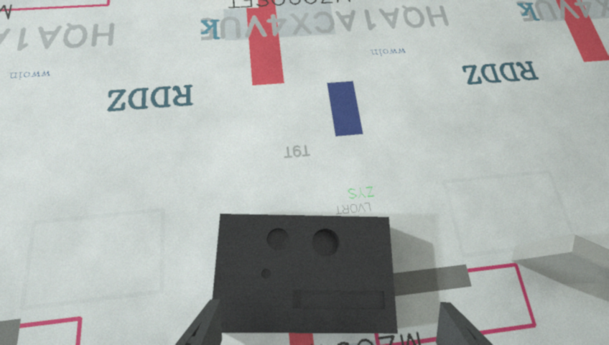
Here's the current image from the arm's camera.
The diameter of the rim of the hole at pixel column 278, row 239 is 1.4 cm.
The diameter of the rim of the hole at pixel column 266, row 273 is 0.6 cm.
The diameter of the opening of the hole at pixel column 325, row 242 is 1.7 cm.
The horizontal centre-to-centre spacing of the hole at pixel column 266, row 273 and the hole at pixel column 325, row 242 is 4.1 cm.
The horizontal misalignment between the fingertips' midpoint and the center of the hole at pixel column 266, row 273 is 3.6 cm.
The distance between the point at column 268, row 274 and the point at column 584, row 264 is 18.2 cm.
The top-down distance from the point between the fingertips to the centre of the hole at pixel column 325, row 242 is 4.1 cm.
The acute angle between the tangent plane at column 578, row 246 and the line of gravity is 90°.
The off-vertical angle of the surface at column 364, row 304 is 90°.
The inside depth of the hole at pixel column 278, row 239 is 0.6 cm.
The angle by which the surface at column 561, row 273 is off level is 90°.
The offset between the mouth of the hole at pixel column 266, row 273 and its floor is 0.4 cm.
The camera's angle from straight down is 20°.
